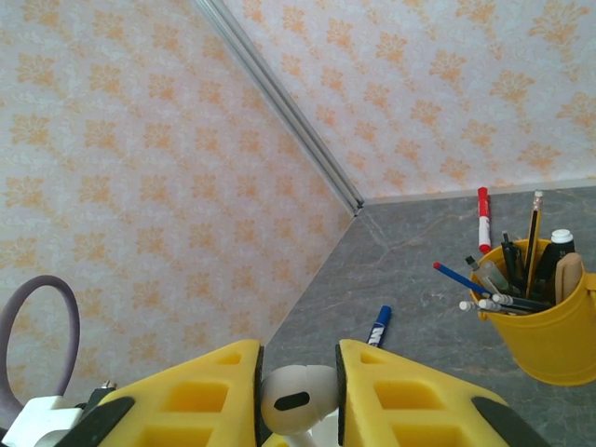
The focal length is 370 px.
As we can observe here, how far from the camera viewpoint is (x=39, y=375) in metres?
0.55

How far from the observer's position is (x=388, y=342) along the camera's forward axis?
0.52 m

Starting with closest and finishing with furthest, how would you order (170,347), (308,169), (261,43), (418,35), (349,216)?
(418,35), (170,347), (261,43), (308,169), (349,216)

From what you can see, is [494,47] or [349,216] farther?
[349,216]

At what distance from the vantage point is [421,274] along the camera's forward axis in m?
0.58

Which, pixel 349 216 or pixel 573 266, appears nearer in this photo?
pixel 573 266

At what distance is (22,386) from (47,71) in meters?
0.48

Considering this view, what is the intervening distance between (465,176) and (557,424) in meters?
0.44

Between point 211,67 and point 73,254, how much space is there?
43.2 centimetres

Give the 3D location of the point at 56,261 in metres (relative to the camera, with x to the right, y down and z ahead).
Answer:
(-0.384, 0.064, 0.564)

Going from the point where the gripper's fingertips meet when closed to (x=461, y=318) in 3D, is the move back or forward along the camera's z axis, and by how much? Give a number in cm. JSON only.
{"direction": "forward", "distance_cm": 38.4}

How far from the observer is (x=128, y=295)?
0.62 m

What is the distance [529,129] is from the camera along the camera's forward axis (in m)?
0.54

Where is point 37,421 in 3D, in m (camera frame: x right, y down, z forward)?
(-0.094, 0.071, 0.129)

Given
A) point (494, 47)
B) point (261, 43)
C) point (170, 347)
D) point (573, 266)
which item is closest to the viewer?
point (573, 266)

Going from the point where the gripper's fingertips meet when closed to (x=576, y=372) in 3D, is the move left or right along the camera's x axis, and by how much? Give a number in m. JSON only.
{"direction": "right", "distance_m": 0.257}

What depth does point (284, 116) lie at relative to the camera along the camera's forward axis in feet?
2.67

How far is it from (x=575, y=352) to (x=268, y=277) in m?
0.56

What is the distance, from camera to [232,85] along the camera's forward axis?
2.463 feet

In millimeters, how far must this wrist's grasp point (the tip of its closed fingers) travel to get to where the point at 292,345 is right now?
584

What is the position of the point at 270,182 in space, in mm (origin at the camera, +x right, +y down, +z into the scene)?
(-68, -84, 799)

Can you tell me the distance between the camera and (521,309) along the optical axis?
307 mm

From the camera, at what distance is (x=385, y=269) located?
643 millimetres

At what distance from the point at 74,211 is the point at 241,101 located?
1.257 feet

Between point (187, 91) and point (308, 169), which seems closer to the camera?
point (187, 91)

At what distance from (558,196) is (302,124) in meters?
0.51

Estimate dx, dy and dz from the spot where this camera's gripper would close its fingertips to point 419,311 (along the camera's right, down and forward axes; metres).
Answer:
(0.171, 0.097, 0.434)
